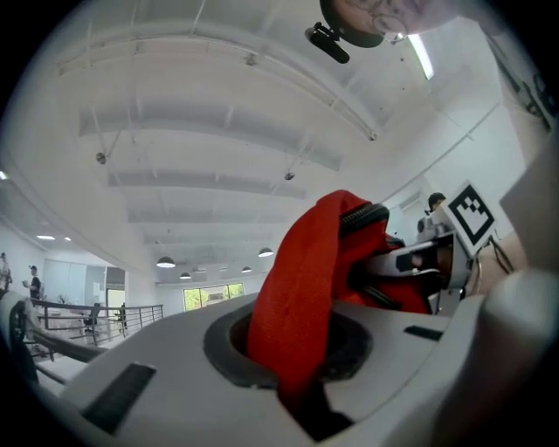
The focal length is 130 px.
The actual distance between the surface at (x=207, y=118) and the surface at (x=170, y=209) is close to 305 centimetres.
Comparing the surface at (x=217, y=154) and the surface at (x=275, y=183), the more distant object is the surface at (x=275, y=183).
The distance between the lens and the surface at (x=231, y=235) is 534 centimetres.
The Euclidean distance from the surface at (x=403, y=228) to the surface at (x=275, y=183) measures 445 centimetres.
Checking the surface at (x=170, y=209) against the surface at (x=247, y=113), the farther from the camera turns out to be the surface at (x=170, y=209).
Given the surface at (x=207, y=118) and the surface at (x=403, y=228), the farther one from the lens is the surface at (x=403, y=228).
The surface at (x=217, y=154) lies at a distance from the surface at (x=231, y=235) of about 360 centimetres.
